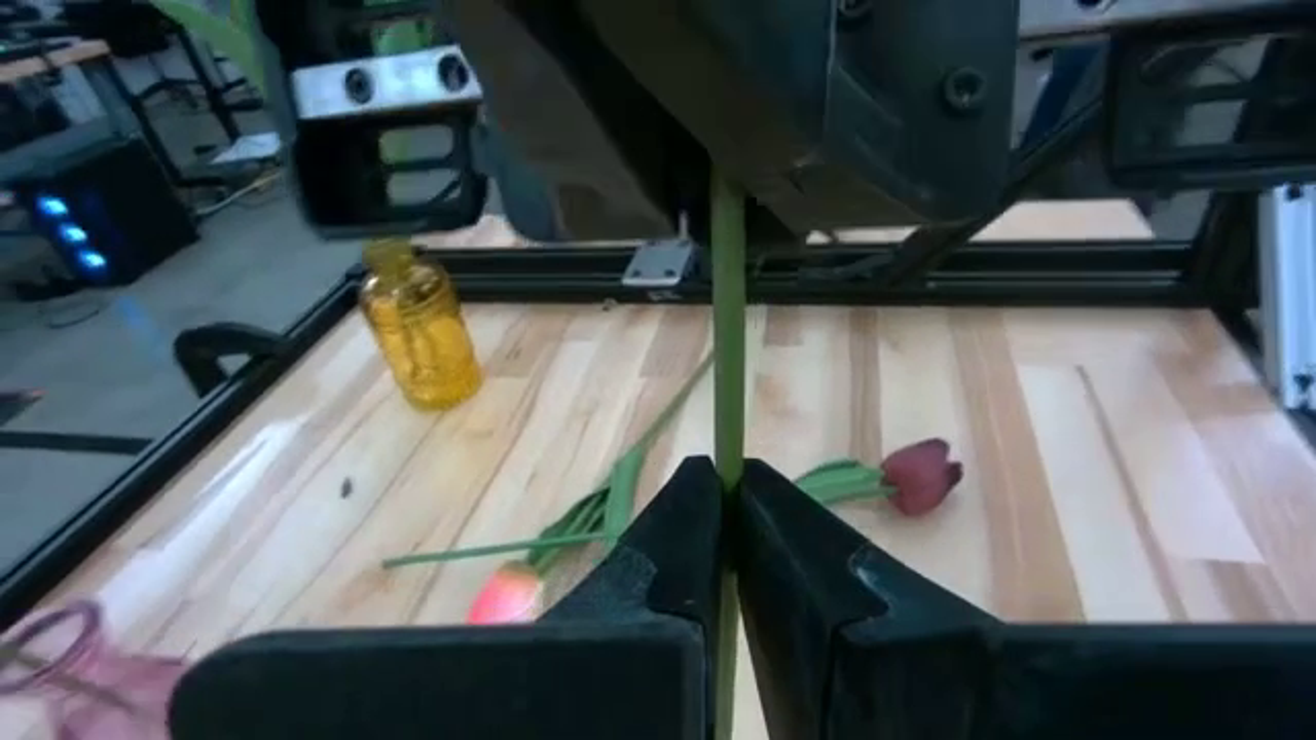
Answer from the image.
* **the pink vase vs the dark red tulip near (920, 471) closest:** pink vase
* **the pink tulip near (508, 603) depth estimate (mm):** 325
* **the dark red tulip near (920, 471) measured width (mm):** 36
